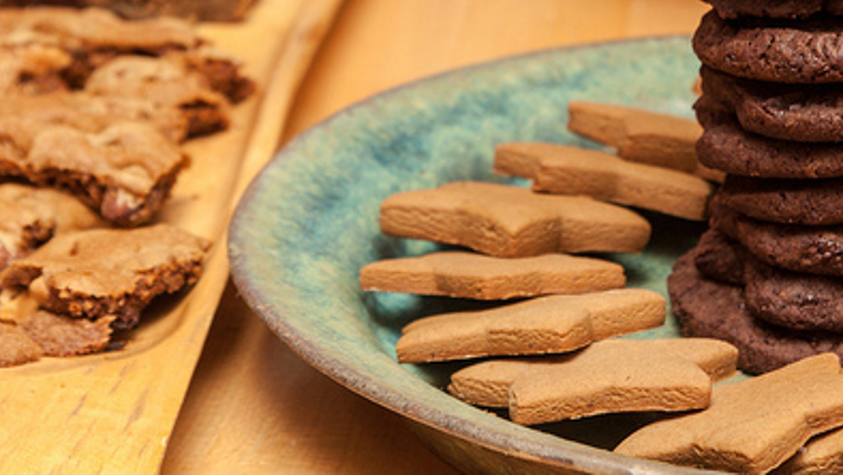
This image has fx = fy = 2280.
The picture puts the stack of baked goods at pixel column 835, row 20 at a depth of four hundred ninety-one millimetres.
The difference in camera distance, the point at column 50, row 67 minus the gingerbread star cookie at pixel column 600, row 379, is two hundred twelve millimetres.
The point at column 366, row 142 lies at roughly six hundred two millimetres from the camera.
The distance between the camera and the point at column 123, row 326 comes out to five hundred sixty-one millimetres.
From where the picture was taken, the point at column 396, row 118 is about six hundred fifteen millimetres away.
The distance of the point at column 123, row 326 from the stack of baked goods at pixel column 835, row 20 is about one hundred ninety-four millimetres.
